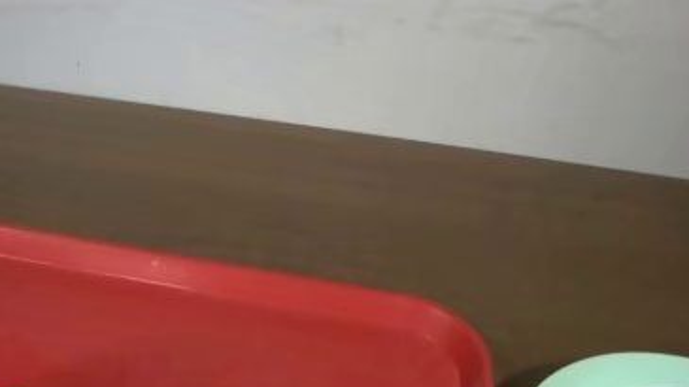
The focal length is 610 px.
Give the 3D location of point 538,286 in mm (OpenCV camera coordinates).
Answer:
(136, 65, 433)

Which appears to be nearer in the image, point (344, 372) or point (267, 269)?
point (344, 372)

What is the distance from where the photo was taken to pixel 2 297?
356mm

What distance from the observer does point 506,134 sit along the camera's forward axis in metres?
0.624

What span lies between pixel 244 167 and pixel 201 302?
0.645 feet

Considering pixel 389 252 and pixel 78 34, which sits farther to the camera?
pixel 78 34

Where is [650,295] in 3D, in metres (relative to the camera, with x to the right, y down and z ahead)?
(0.216, 0.072, 0.437)

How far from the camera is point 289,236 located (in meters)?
0.453

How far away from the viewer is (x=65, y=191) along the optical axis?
0.475m

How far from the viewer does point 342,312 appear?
1.211 ft

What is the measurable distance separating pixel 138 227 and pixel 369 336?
0.637 feet

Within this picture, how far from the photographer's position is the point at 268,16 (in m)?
0.594

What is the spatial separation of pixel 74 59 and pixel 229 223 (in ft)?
1.023

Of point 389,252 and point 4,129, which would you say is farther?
point 4,129

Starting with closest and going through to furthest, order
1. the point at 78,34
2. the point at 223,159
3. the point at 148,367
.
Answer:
the point at 148,367
the point at 223,159
the point at 78,34

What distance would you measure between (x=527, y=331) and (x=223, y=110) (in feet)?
1.295

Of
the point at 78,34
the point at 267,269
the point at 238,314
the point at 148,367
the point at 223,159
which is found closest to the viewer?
the point at 148,367

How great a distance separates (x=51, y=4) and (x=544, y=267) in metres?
0.532

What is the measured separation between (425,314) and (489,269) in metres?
0.102

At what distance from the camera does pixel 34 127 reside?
0.570 meters

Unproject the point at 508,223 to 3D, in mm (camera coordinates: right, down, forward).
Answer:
(134, 25, 506)

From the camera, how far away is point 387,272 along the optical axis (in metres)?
0.427

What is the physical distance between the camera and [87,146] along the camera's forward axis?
549mm
